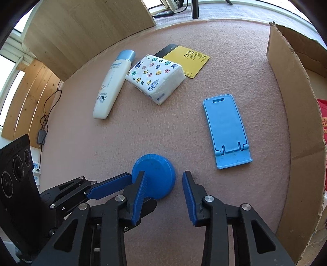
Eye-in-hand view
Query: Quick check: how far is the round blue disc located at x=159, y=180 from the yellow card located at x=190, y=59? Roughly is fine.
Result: 0.17m
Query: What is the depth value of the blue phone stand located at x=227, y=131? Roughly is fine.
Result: 0.11m
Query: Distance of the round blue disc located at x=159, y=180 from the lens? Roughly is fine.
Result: 0.12m
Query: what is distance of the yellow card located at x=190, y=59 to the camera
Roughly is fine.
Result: 0.15m
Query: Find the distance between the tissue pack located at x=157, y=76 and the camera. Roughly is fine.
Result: 0.13m
